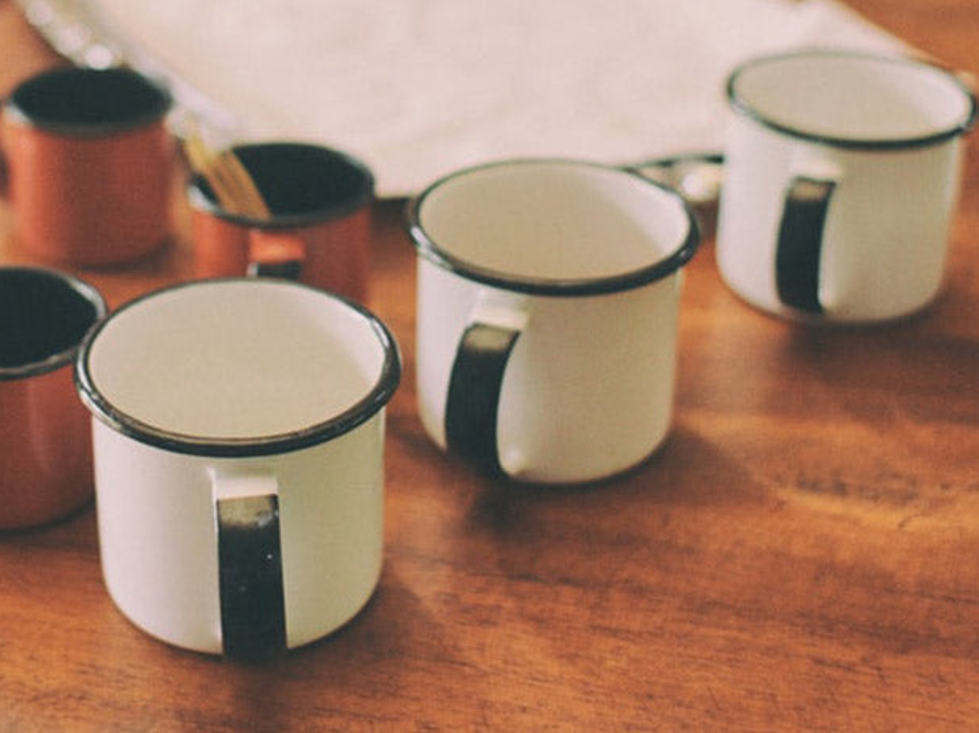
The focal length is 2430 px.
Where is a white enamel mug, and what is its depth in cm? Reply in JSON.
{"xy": [238, 462], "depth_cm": 57.6}
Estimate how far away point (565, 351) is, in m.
0.644
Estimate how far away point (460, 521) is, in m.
0.660
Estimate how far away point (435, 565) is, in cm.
64.2
